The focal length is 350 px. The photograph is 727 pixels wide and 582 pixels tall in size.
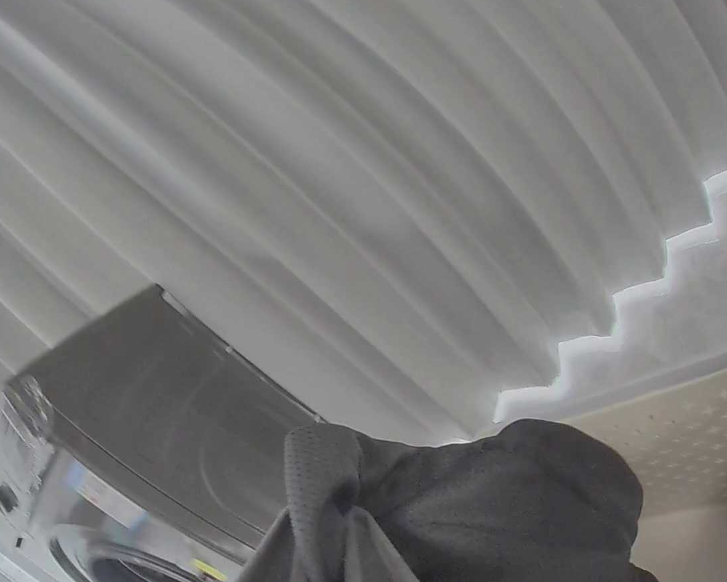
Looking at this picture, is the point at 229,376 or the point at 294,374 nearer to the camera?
the point at 229,376

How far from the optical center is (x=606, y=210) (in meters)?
0.669

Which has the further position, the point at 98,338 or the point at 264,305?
the point at 264,305

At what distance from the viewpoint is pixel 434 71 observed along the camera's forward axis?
570 millimetres

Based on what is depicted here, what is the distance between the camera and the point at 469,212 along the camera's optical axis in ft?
2.207

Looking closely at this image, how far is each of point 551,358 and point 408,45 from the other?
2.320 feet

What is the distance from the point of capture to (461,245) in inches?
26.10

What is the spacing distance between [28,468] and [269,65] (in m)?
0.727

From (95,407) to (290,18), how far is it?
2.333 feet

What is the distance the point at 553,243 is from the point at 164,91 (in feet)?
2.707

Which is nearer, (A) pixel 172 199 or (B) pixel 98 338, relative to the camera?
(B) pixel 98 338

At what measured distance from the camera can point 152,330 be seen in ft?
1.771

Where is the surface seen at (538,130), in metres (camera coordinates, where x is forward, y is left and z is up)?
(0.631, -0.349, 0.321)

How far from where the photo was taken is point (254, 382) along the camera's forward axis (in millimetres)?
661

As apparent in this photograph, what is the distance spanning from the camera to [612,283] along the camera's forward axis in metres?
0.735

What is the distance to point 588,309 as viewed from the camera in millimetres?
709

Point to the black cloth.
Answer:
(485, 518)

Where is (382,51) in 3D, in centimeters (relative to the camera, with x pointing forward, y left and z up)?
(54.0, -4.0, 41.4)
